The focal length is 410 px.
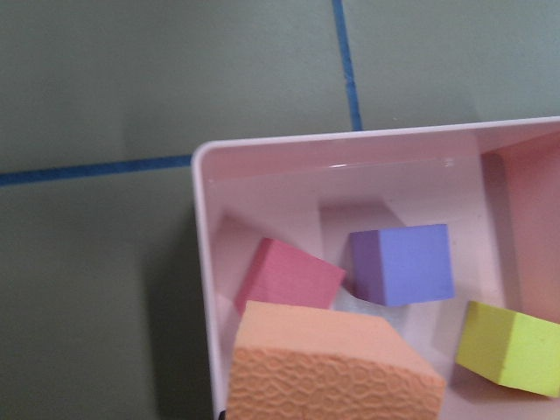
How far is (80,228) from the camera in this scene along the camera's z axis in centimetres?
33.2

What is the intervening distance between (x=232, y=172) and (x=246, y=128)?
5.3 cm

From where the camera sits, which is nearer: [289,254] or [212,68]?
[289,254]

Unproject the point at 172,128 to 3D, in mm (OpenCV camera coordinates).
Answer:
(-93, -73, 353)

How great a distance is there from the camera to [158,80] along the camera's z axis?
0.354 m

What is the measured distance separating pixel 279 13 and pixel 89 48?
6.76 inches

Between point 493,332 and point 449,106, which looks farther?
point 449,106

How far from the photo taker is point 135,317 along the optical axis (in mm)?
337

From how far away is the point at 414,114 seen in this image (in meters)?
0.404

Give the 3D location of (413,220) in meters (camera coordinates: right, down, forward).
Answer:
(0.129, 0.008, 0.395)

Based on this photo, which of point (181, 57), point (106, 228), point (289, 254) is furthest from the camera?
point (181, 57)

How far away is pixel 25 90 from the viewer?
330 mm

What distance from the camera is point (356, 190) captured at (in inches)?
15.12

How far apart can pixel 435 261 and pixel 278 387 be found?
248mm

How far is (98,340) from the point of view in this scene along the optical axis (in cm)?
33.0

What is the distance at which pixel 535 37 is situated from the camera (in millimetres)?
442

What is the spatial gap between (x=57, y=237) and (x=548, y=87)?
51.0cm

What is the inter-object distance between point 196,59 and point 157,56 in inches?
1.30

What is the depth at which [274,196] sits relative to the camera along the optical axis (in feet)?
1.202

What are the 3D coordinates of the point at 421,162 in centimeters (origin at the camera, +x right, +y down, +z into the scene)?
(13.9, -4.9, 40.1)

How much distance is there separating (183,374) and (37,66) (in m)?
0.281

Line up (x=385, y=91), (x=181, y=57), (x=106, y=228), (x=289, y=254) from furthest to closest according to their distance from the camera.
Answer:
1. (x=385, y=91)
2. (x=181, y=57)
3. (x=106, y=228)
4. (x=289, y=254)

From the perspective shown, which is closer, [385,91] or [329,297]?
[329,297]
